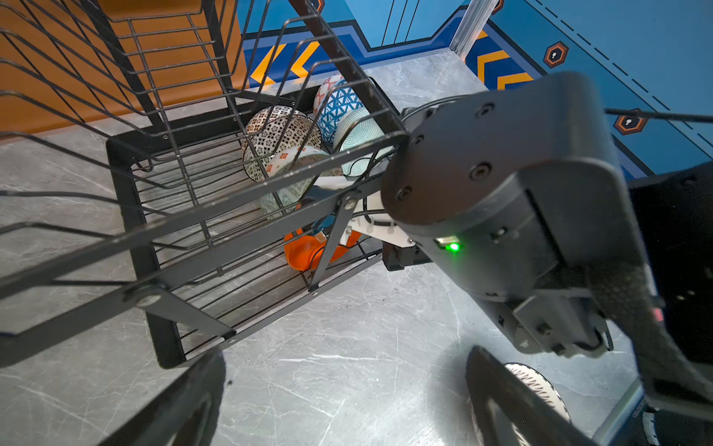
What depth does the camera see the spot at (151, 352) at? Answer in m. Leave out the unit.
0.287
please estimate depth for the spot at (510, 330)
Answer in m. Leave out the unit.
0.127
If you stretched a string from the spot at (151, 352) straight to the spot at (200, 153), how long would it be? Answer in m. Leave out the unit.
0.265
what's the real distance the spot at (599, 229) to the spot at (208, 428)
Answer in m. Leave out the unit.
0.134
Where along the depth axis is the spot at (483, 103), counting from the camera? Answer in m. Leave out the unit.
0.086
